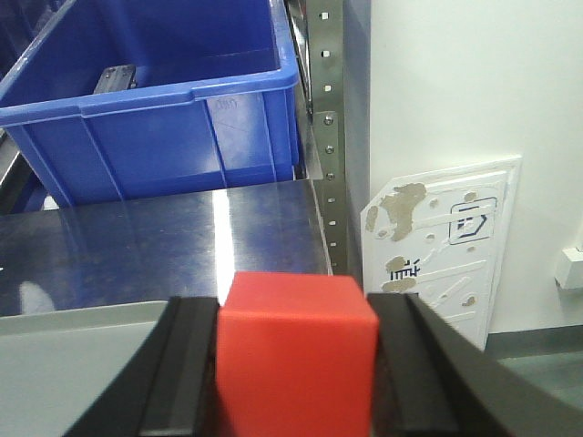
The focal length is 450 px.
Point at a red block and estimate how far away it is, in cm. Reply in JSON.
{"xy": [296, 341], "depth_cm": 8.7}
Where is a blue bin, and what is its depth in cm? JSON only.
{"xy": [207, 122], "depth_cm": 51.5}
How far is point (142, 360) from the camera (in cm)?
9.0
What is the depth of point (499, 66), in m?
0.73
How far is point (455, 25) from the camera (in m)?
0.68
